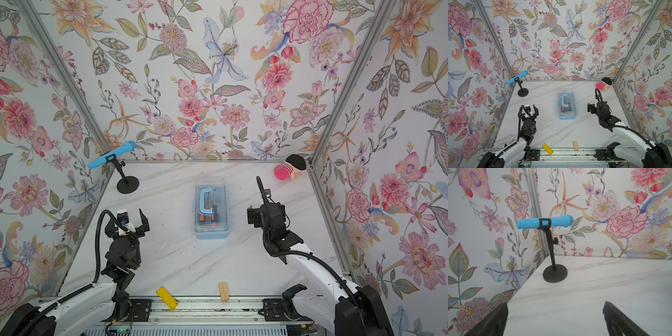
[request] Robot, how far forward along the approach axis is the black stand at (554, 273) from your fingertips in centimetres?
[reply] 29.2
